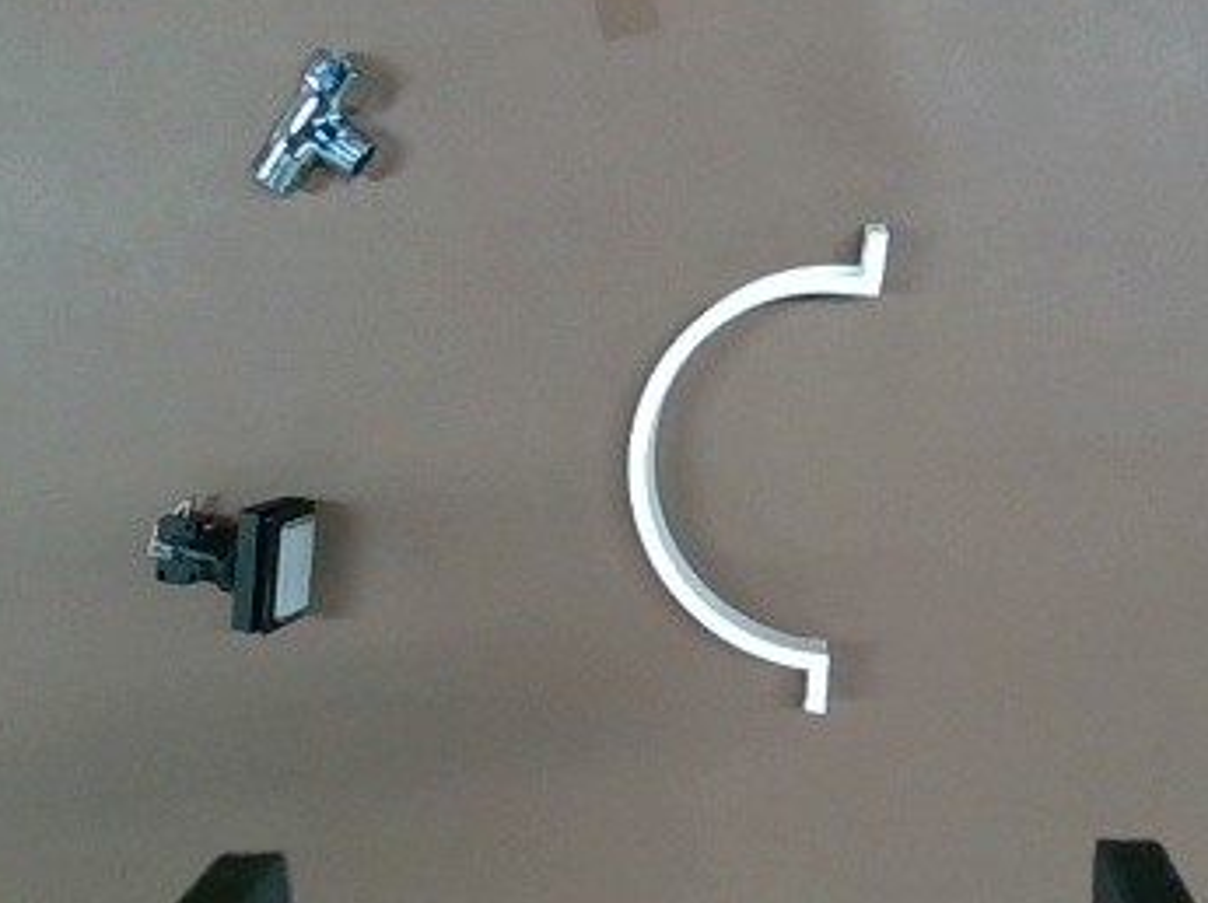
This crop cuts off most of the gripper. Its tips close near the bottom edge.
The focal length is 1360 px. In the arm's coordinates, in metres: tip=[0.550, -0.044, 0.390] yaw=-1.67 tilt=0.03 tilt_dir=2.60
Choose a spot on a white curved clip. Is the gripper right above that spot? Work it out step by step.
White curved clip: pixel (761, 642)
Where the gripper would land: (774, 399)
Offset right in the picture ≈ -0.007 m
Offset up in the picture ≈ -0.096 m
Picture right, in the arm's axes = (cos(yaw), sin(yaw)) = (cos(-1.67), sin(-1.67)) = (-0.099, -0.995)
Picture up, in the arm's axes = (-sin(yaw), cos(yaw)) = (0.995, -0.099)
Move = offset right * picture right + offset up * picture up = -0.007 * (-0.099, -0.995) + (-0.096) * (0.995, -0.099) = (-0.095, 0.016) m
New position = tip + move = (0.550, -0.044) + (-0.095, 0.016) = (0.455, -0.028) m
Distance to move = sqrt((-0.095)^2 + 0.016^2) = 0.096 m
Lined up (within 0.02 m)? 0.096 >= 0.02, so no
